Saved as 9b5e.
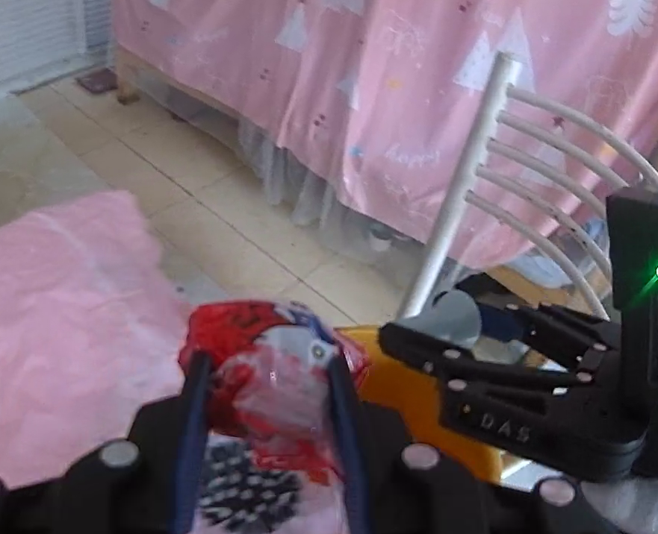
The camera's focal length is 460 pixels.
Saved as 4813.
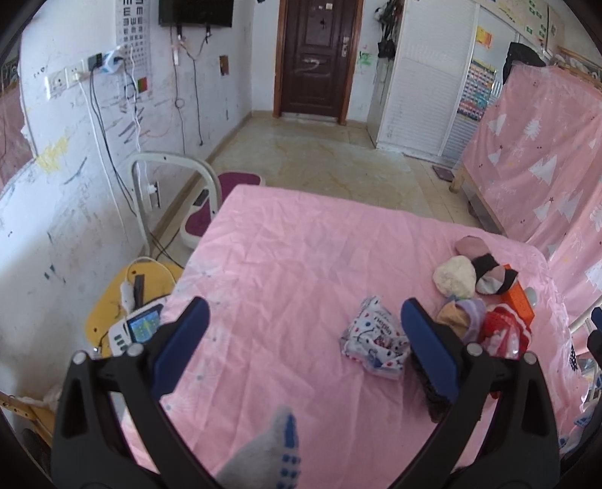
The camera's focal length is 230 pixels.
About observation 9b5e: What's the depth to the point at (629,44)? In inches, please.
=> 30.1
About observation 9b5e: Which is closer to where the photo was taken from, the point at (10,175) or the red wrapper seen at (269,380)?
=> red wrapper seen at (269,380)
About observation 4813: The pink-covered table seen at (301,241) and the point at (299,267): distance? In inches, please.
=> 1.3
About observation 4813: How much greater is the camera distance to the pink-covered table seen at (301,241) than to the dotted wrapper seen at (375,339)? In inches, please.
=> 3.6
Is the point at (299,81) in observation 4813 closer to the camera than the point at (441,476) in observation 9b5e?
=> Nope
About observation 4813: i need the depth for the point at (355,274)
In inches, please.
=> 8.8
